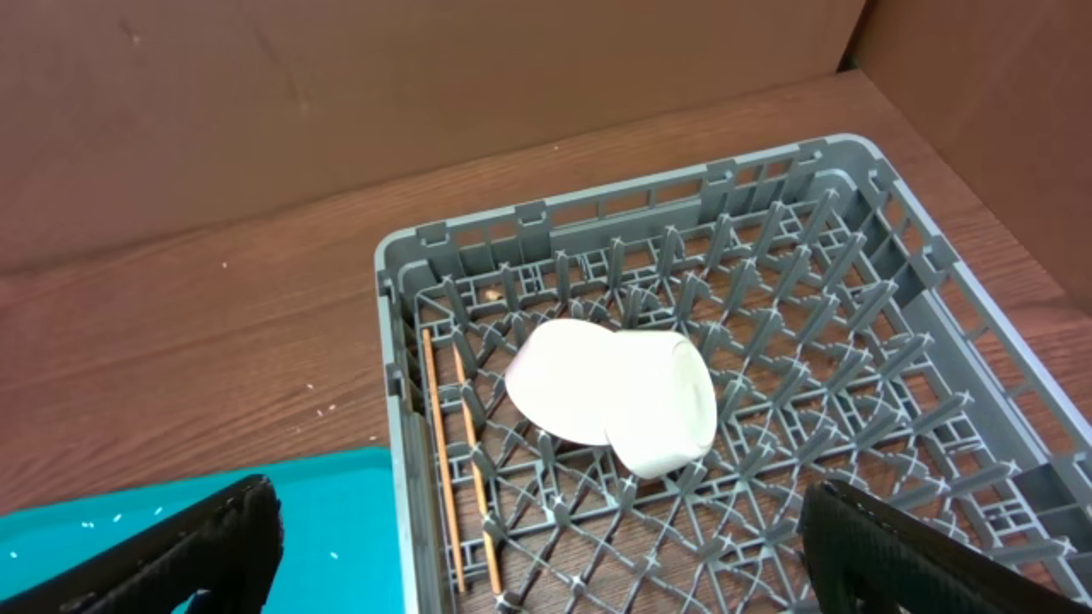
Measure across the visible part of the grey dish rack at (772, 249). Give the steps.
Physical size ≈ 49.3 cm
Opposite edges: (386, 386), (1043, 366)
Apparent size = √((1043 − 386)² + (386 − 366)²) = 657 px
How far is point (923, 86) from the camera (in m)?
0.63
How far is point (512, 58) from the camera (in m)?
0.59
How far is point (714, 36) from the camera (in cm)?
63.0
